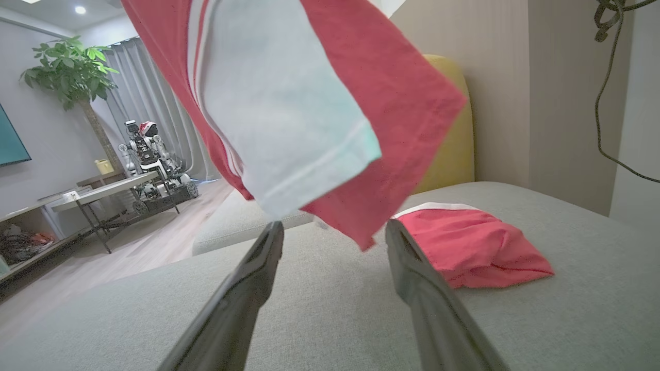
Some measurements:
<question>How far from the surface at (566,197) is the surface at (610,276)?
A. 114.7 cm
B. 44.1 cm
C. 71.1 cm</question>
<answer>B</answer>
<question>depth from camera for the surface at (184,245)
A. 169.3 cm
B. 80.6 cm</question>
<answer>A</answer>
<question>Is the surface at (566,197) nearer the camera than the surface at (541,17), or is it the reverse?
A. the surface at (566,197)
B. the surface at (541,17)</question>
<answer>B</answer>
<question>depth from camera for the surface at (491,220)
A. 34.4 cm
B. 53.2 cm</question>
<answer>A</answer>
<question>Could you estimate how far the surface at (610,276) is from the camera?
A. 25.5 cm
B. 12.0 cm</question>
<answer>A</answer>
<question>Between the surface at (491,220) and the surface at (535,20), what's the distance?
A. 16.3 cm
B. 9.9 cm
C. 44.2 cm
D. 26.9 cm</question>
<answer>C</answer>
